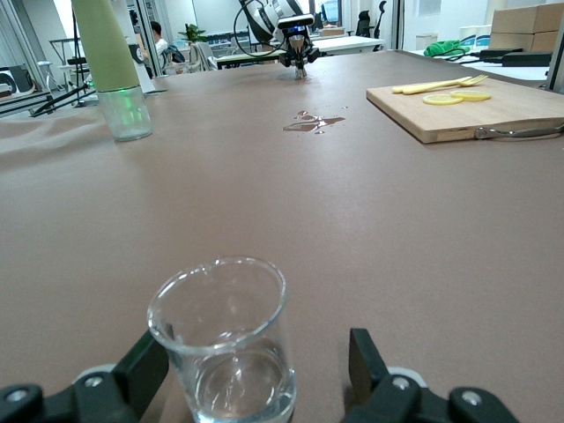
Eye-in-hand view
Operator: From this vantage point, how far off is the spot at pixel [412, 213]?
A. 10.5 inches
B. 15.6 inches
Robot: A. 10.5 inches
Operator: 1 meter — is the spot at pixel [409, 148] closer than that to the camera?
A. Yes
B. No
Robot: A. Yes
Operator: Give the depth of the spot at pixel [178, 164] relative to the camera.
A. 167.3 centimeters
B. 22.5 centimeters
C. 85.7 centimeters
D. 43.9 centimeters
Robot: D. 43.9 centimeters
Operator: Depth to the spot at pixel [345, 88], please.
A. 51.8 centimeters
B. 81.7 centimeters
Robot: B. 81.7 centimeters
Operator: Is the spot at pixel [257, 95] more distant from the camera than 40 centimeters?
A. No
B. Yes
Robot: B. Yes
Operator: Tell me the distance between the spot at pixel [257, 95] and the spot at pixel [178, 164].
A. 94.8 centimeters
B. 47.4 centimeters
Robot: B. 47.4 centimeters
